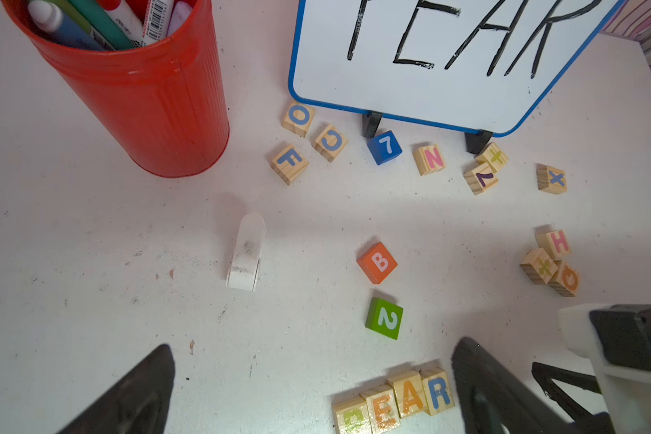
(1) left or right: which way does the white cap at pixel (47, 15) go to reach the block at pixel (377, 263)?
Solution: Right
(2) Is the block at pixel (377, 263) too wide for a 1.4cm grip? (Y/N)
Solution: Y
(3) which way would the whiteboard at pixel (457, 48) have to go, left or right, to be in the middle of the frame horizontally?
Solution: Left
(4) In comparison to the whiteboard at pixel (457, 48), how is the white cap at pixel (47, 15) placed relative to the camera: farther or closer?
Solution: Closer
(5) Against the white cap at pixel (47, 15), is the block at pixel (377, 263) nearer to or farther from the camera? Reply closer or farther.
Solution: Farther
